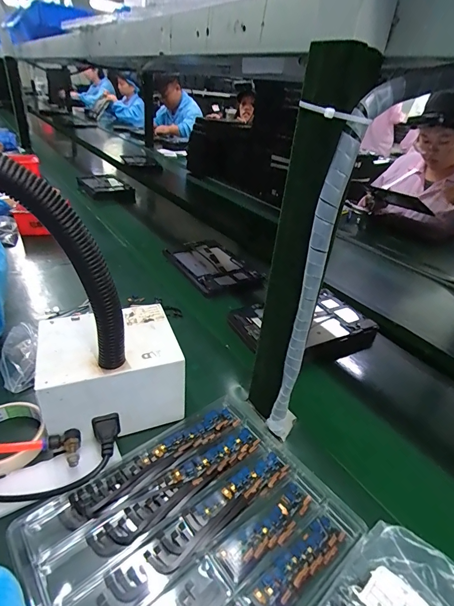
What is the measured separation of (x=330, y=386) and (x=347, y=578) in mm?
262

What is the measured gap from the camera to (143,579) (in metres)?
0.30

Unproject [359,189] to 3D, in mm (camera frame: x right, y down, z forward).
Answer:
(586, -499, 1527)

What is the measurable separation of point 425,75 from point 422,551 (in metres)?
0.40

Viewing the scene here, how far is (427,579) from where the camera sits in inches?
11.93

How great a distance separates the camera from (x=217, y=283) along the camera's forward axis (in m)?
0.77

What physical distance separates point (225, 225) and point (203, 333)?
1156 mm

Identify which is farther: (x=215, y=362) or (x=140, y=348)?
(x=215, y=362)

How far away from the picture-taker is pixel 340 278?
1303 millimetres

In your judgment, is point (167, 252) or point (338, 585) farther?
point (167, 252)

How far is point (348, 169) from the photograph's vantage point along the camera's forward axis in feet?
0.93

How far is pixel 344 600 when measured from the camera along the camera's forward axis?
29.5 centimetres

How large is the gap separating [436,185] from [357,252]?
17.27 inches

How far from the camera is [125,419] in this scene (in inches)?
16.16

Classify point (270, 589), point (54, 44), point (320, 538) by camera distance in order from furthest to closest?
point (54, 44), point (320, 538), point (270, 589)

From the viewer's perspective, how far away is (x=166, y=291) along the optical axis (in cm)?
71.8

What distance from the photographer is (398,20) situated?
25.5cm

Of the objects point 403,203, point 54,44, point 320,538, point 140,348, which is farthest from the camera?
point 403,203

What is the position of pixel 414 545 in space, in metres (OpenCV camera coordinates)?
(0.172, 0.221, 0.317)

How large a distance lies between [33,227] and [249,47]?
2.540 ft

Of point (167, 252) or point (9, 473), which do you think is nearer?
point (9, 473)

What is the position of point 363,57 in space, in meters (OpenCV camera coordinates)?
(0.101, -0.182, 0.257)

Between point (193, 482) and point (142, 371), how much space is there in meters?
0.13
